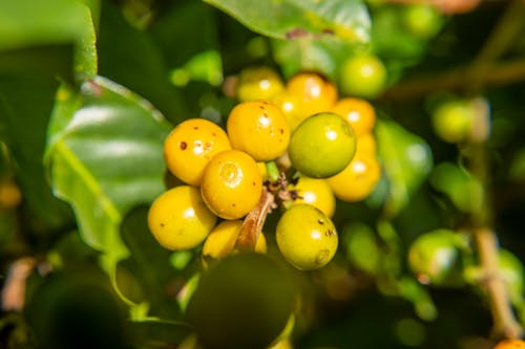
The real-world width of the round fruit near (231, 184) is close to 0.012 m.
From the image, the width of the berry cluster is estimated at 0.044 m.
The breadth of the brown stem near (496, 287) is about 0.005 m.
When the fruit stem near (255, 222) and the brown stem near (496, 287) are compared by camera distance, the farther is the brown stem.
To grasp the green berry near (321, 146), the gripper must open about 0.014 m.
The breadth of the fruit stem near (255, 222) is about 0.004 m.
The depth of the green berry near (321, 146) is 0.245 m.
